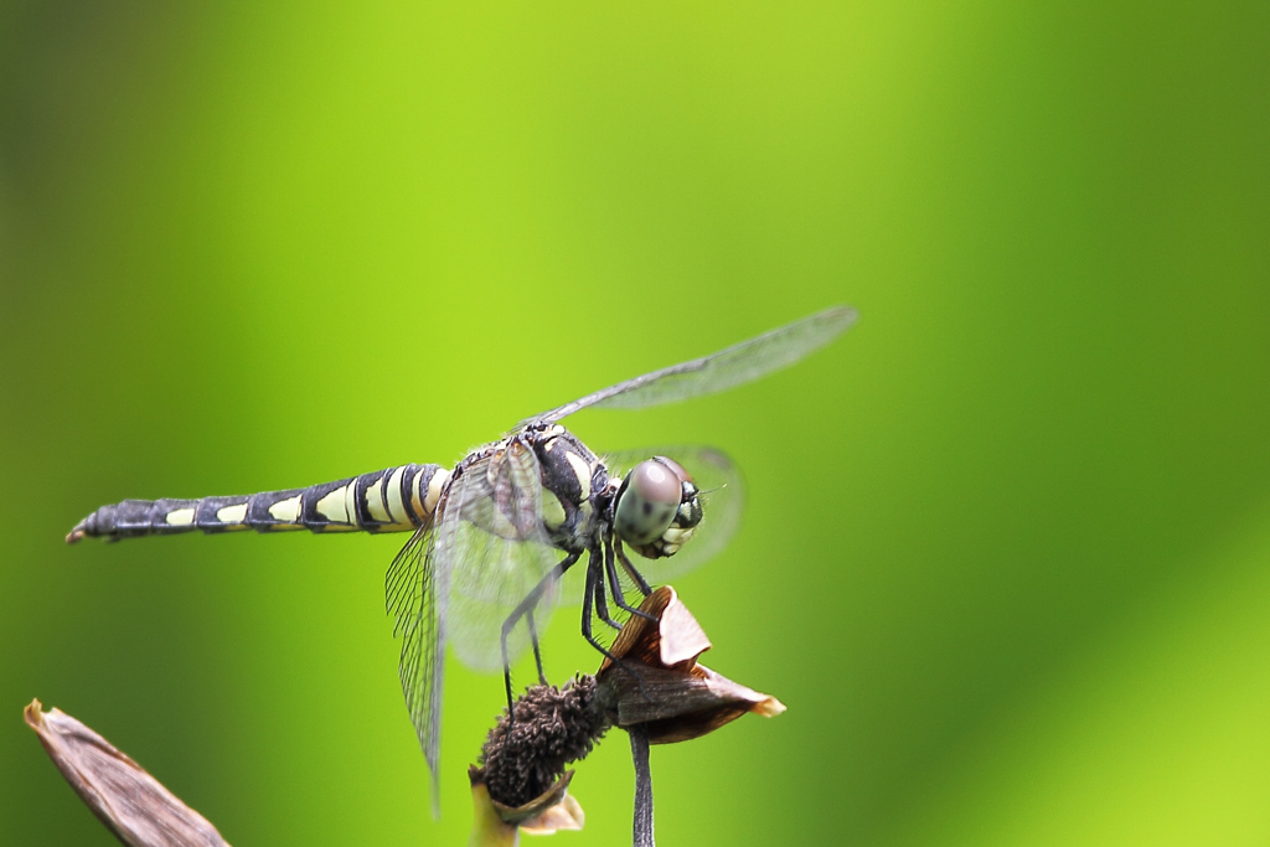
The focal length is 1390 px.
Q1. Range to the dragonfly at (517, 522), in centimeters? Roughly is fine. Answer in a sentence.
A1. Looking through the camera, the dragonfly at (517, 522) is about 7 centimeters away.

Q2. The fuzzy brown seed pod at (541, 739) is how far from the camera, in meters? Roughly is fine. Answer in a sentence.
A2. In camera coordinates, the fuzzy brown seed pod at (541, 739) has a depth of 0.06 meters.

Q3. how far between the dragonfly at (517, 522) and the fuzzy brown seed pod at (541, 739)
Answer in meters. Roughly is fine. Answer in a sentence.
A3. The dragonfly at (517, 522) and the fuzzy brown seed pod at (541, 739) are 0.02 meters apart.

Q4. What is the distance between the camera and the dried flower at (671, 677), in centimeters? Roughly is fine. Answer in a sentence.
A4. The distance from the camera to the dried flower at (671, 677) is 6 centimeters.

